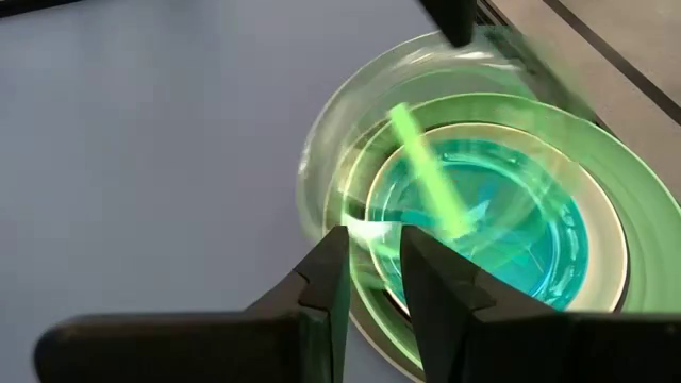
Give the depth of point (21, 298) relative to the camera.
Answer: 287 millimetres
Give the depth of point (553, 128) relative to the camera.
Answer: 310 millimetres
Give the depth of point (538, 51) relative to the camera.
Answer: 391 millimetres
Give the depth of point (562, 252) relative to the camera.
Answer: 260 millimetres
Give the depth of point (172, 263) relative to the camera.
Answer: 298 millimetres
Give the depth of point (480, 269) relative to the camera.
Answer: 76 millimetres
